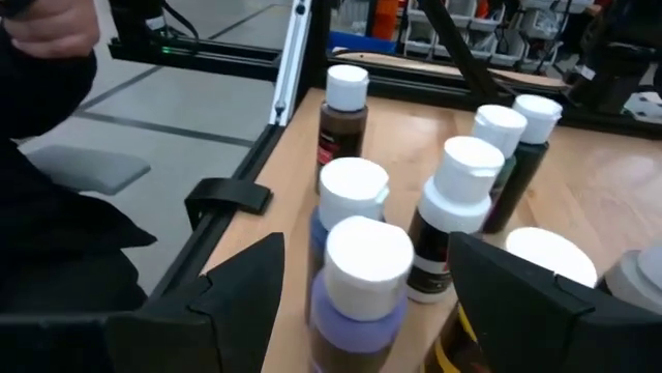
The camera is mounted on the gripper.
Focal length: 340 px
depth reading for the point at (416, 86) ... 16 in
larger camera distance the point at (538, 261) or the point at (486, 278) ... the point at (538, 261)
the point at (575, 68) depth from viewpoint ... 17 in
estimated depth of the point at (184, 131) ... 71 in
